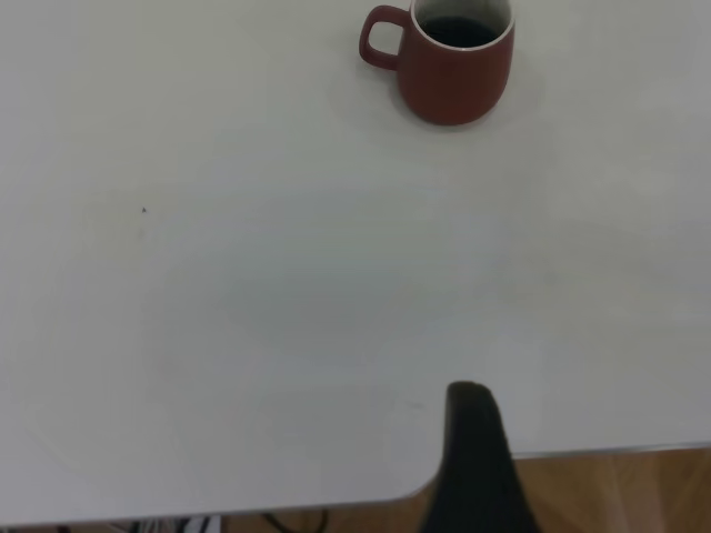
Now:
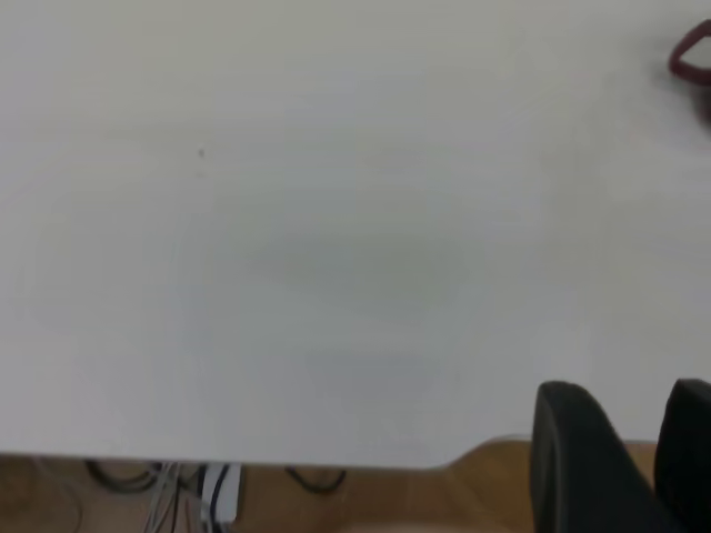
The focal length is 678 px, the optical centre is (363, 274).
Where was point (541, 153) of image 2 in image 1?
[476, 179]
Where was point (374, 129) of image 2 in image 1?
[313, 169]
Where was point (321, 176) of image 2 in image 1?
[264, 219]
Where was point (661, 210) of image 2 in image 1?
[595, 222]
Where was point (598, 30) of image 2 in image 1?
[518, 58]
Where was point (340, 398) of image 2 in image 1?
[300, 438]
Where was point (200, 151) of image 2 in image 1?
[141, 206]
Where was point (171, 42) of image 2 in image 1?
[105, 103]
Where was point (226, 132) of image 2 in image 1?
[166, 185]
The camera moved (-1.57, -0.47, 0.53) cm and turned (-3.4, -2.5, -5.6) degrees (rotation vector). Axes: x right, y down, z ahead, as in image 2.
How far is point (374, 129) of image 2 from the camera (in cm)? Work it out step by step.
Same point in image 1: (313, 169)
Lens distortion: small
Without the rotation = (313, 169) rotated by (3.4, 2.5, 5.6) degrees = (355, 125)
Parallax in x = 355 − 374 = -19 px
Pixels from centre = 355 − 363 = -8 px
Depth = (focal length × move right − pixels from centre × move ahead) ÷ parallax = (678 × (-1.57) − (-8) × 0.53) ÷ (-19) = (-1064.46 − (-4.24)) ÷ (-19) = -1060.22 ÷ (-19) = 55.8 cm
